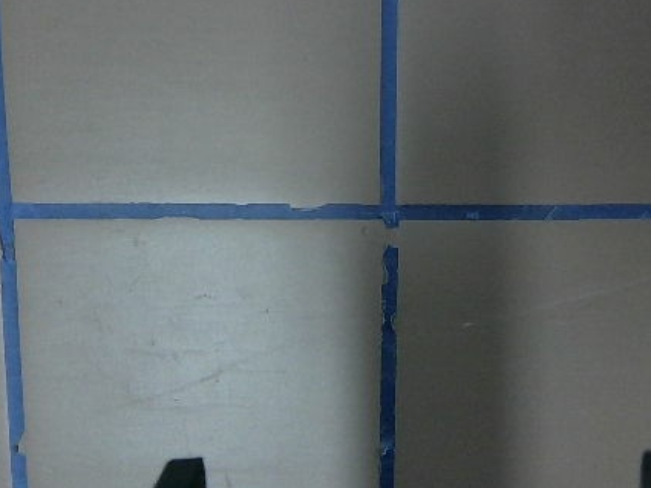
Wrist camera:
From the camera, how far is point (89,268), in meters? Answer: 0.460 m
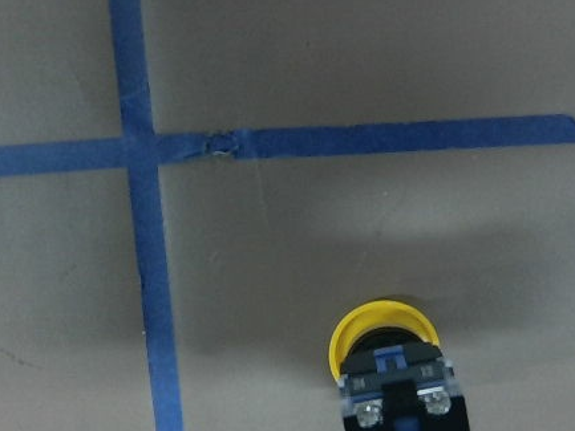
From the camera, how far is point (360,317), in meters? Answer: 0.212 m
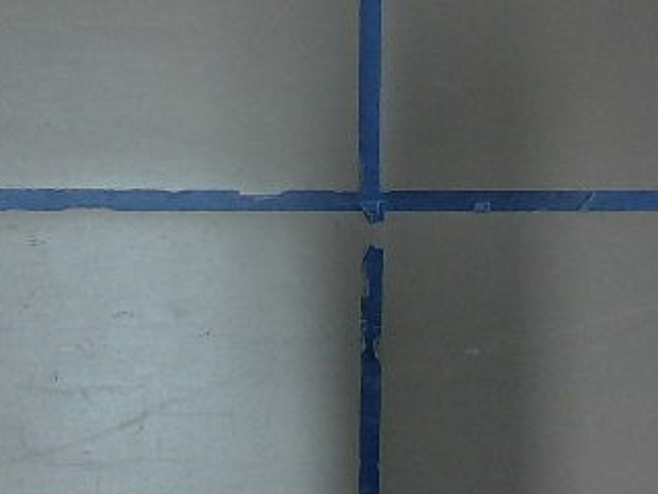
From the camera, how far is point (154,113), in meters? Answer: 0.443 m
